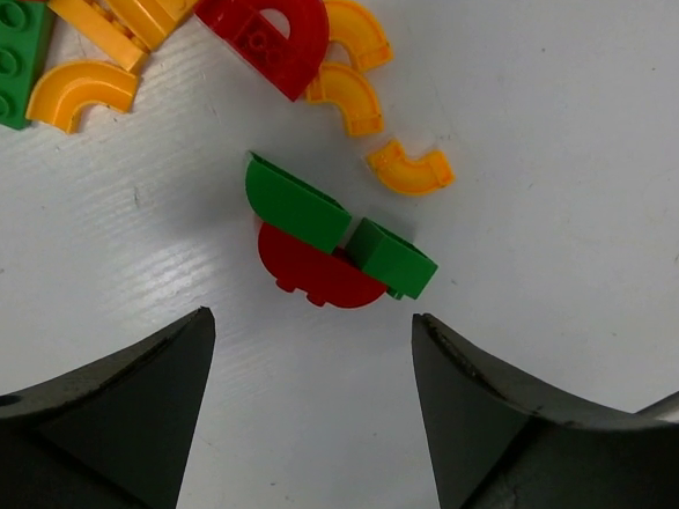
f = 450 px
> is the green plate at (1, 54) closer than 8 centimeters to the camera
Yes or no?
No.
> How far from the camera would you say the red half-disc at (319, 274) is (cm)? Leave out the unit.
19.3
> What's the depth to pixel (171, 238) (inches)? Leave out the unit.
8.0
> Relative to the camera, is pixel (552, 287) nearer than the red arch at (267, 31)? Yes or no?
No.
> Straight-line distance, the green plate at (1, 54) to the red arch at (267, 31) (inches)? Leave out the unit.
3.7
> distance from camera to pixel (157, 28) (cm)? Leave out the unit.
17.0
